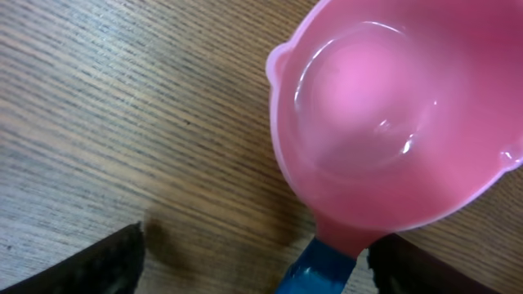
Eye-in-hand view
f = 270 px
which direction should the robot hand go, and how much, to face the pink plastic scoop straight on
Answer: 4.6cm to the right, then 5.6cm up
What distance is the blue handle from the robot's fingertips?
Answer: approx. 2.5cm
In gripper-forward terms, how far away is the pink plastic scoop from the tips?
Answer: approx. 2.0cm
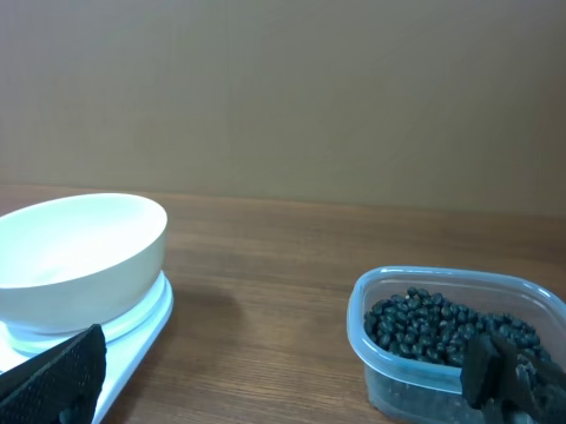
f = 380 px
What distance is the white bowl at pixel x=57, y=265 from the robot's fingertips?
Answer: approx. 37.7cm
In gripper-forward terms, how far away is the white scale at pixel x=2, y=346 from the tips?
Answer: approx. 16.7cm
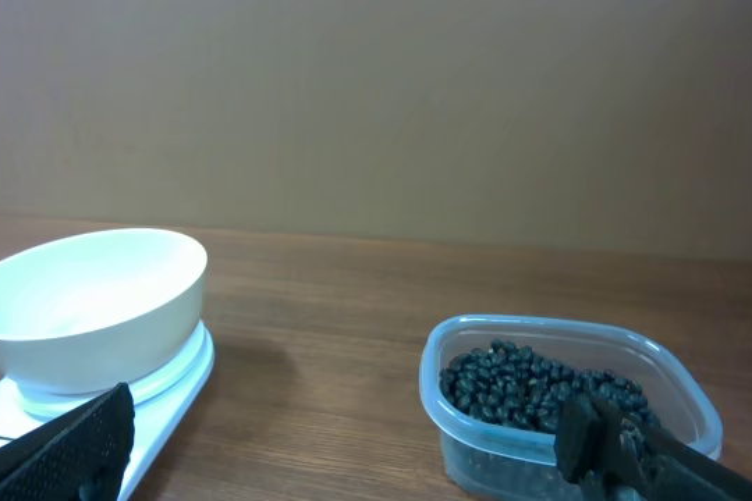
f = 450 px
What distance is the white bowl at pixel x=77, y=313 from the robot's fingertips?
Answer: approx. 37.7cm
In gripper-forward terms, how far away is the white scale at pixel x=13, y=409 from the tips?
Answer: approx. 16.7cm
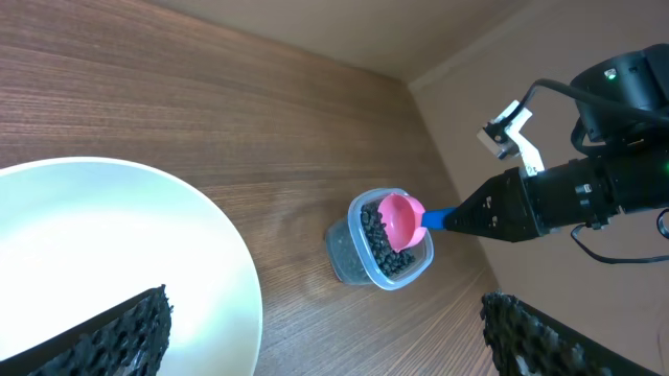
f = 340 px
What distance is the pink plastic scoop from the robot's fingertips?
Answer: approx. 36.1cm
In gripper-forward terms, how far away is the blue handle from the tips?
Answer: approx. 28.7cm
